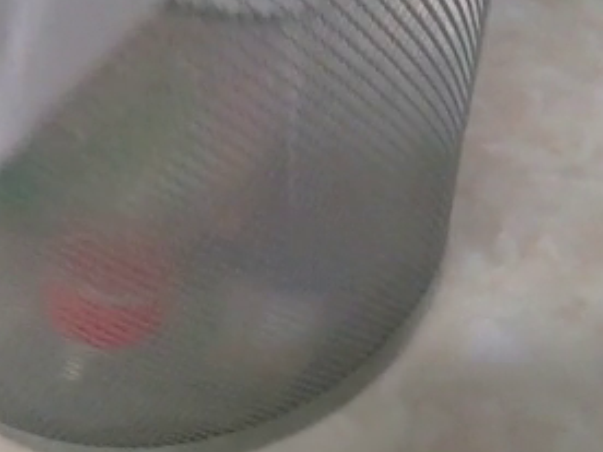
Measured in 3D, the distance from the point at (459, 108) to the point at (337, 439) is 0.12 m.
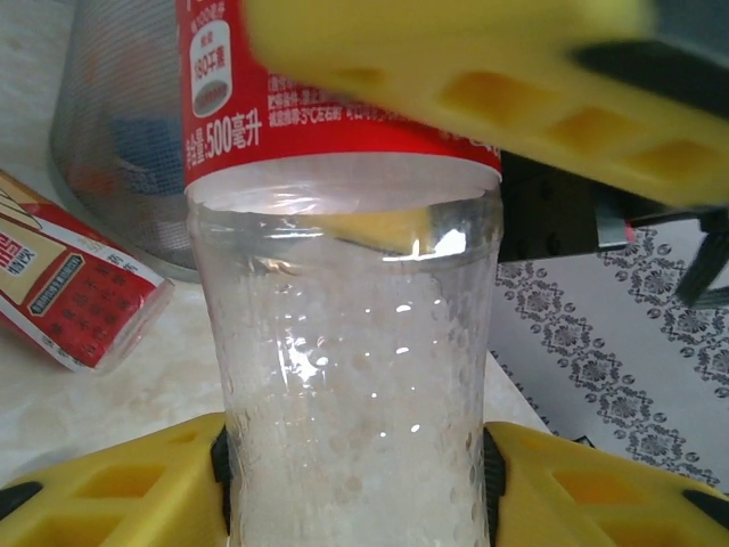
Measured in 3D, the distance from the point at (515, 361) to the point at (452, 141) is 0.65 m.
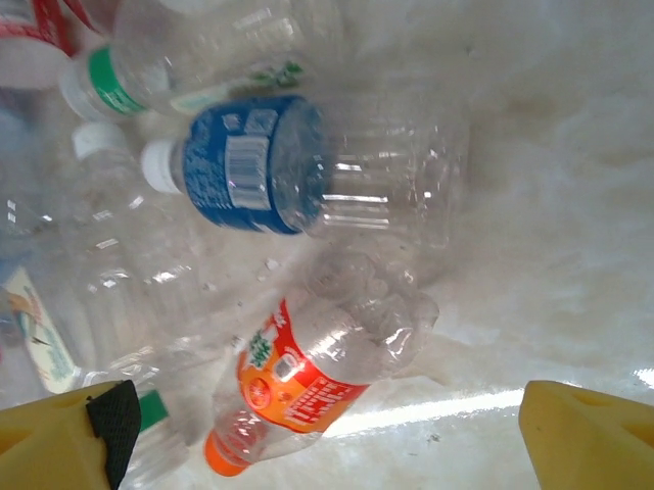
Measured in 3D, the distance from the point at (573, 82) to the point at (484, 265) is 0.09 m.
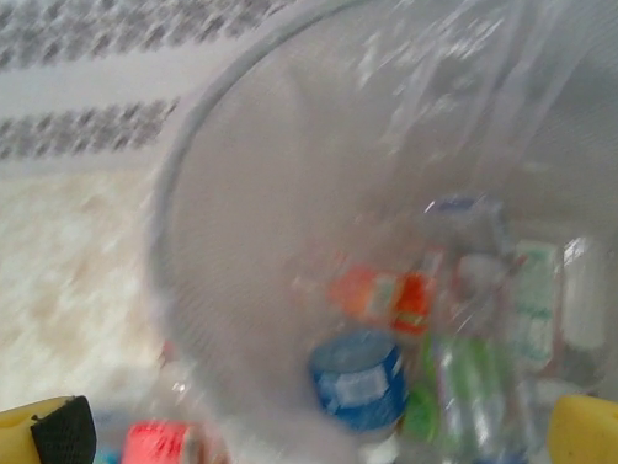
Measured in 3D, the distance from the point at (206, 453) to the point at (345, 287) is 0.17 m.
